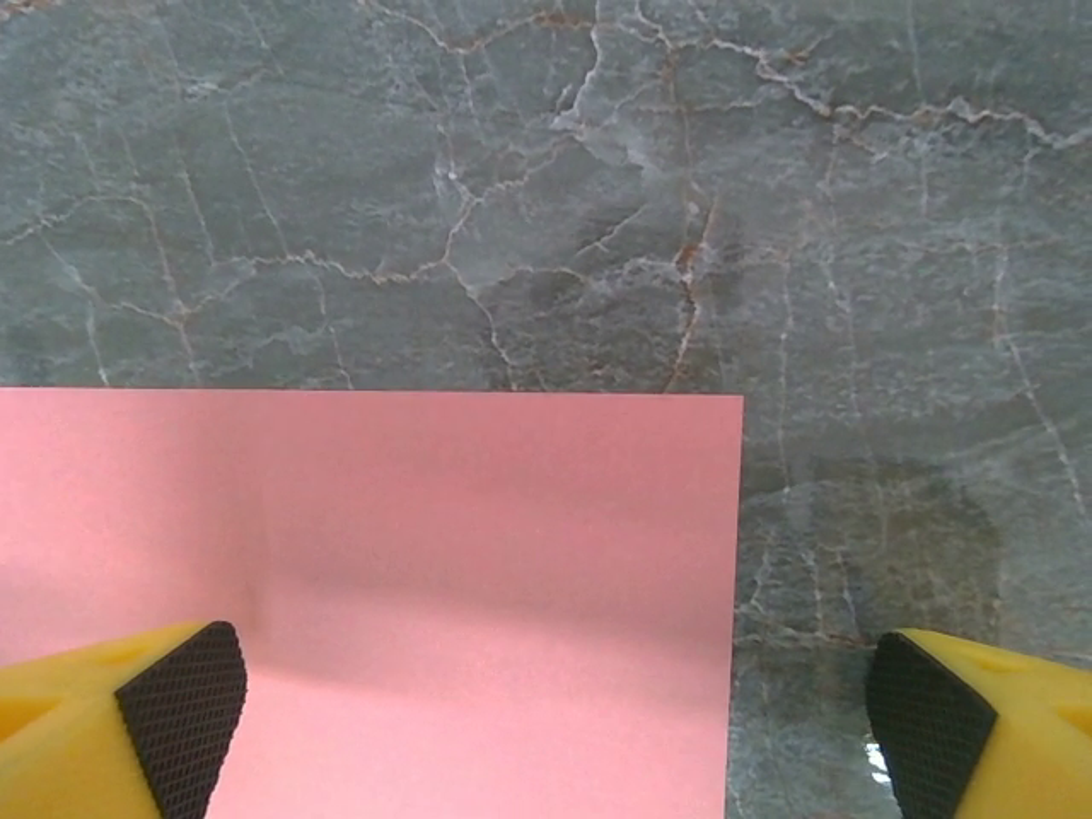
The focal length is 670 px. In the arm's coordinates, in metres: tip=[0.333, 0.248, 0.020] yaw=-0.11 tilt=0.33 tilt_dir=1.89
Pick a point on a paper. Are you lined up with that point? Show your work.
Paper: pixel (374, 562)
Spot straight below the gripper: (559, 640)
Gap right in the image ≈ -0.027 m
Gap up in the image ≈ 0.011 m
Image right, in the arm's axes = (cos(yaw), sin(yaw)) = (cos(-0.11), sin(-0.11)) = (0.994, -0.110)
Image up, in the arm's axes = (-sin(yaw), cos(yaw)) = (0.110, 0.994)
Move = gap right · image right + gap up · image up = -0.027 · (0.994, -0.110) + 0.011 · (0.110, 0.994) = (-0.026, 0.014) m
Target = tip + move = (0.333, 0.248) + (-0.026, 0.014) = (0.307, 0.262) m
Distance to move = √((-0.026)² + 0.014²) = 0.030 m
Lined up (within 0.02 m)? 0.030 ≥ 0.02, so no
